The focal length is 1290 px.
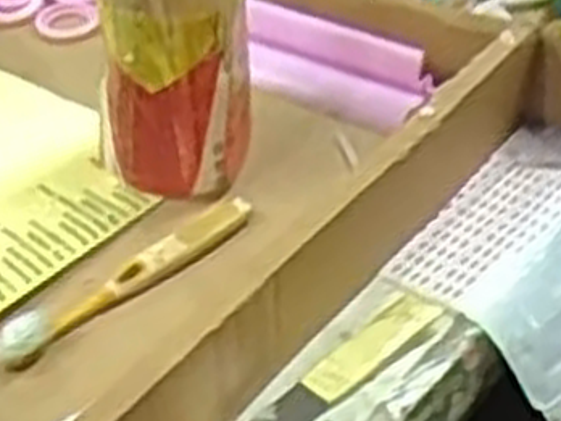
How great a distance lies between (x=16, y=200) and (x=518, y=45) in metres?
0.247

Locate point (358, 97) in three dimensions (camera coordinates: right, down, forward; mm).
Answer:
(39, -57, 652)

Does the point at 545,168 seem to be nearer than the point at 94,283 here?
No

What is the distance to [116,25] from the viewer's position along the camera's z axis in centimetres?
55.4

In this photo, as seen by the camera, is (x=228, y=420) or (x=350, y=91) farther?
(x=350, y=91)

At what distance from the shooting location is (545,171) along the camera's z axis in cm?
62.8

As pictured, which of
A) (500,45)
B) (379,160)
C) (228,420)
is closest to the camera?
(228,420)

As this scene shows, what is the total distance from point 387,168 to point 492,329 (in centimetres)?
8.1

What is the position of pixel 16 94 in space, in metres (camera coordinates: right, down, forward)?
(-0.141, -0.062, 0.683)

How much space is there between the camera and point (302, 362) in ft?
1.725

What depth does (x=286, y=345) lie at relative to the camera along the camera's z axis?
52.2 cm

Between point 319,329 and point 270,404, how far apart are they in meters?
0.044

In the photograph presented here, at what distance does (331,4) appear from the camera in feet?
2.144

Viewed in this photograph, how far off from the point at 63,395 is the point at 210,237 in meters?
0.107

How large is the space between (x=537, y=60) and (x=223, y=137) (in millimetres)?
159

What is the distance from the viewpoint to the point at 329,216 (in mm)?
521

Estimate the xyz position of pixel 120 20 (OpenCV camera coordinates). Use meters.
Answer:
(-0.069, -0.082, 0.551)

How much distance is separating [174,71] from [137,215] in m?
0.075

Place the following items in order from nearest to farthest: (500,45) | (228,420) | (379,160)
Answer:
(228,420)
(379,160)
(500,45)

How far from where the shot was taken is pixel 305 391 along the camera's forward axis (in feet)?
1.694

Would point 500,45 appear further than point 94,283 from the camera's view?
Yes

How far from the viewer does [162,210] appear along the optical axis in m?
0.600

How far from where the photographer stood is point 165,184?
59.5 centimetres
